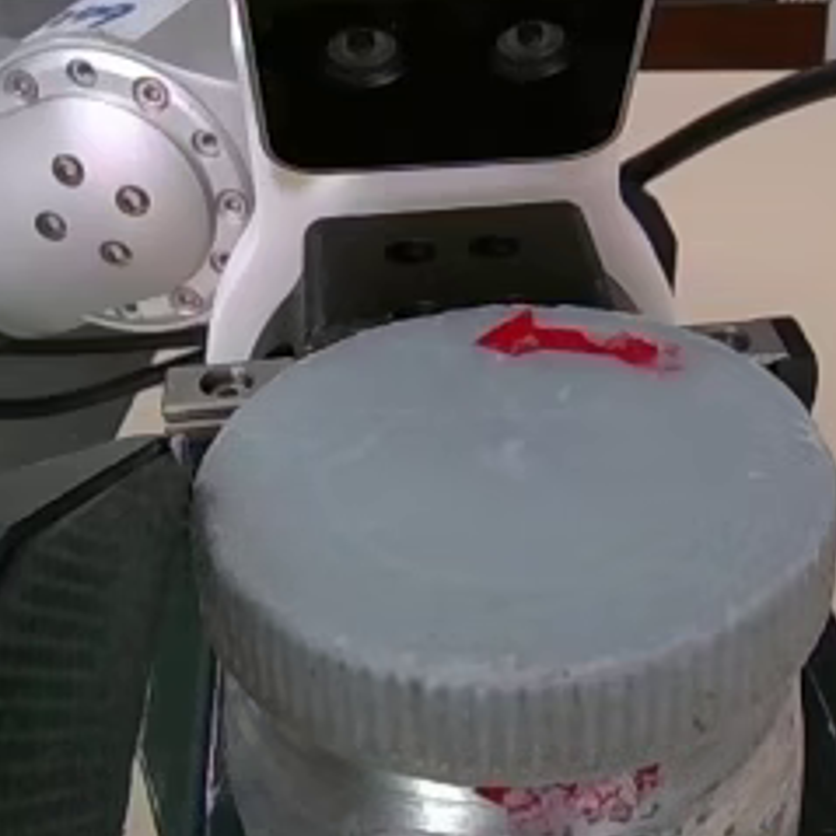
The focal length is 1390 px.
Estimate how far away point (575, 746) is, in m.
0.082
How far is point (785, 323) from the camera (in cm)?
16.6
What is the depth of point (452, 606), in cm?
8.5
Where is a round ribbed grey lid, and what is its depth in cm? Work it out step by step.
Location: (522, 564)
Edge pixels: (204, 545), (834, 545)
Span in the image = 834 − 204 = 630 px
Physical span ≈ 4.1 cm
Depth = focal length × physical span ÷ span in the image = 1390 × 4.1 ÷ 630 = 9.0 cm
